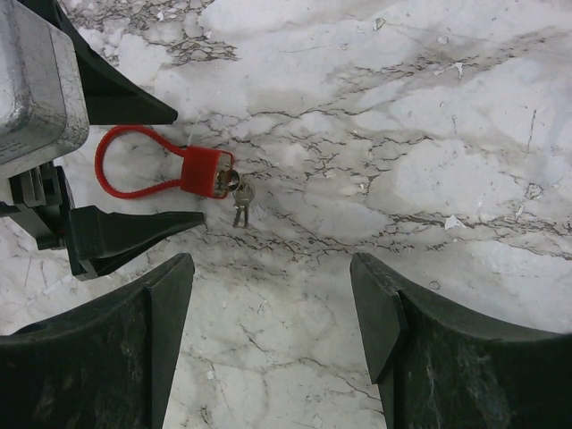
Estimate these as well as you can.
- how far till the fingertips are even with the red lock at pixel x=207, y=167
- 10 cm
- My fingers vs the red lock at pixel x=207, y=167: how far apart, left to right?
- left 5 cm
